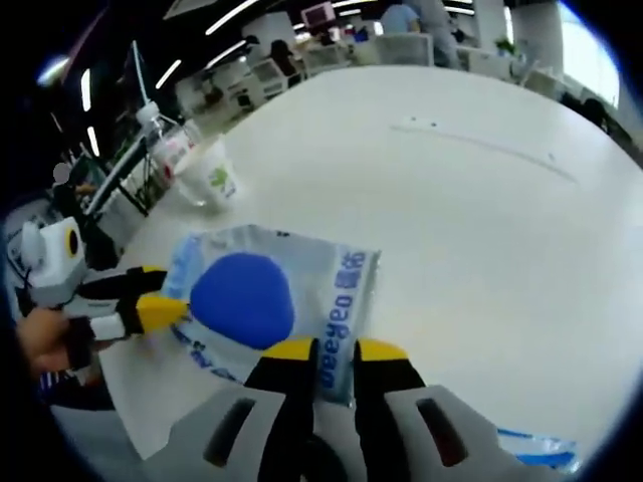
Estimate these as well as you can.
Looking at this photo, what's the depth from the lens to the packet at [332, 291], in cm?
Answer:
13.4cm
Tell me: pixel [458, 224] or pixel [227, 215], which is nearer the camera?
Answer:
pixel [458, 224]
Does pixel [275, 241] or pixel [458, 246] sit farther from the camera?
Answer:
pixel [275, 241]
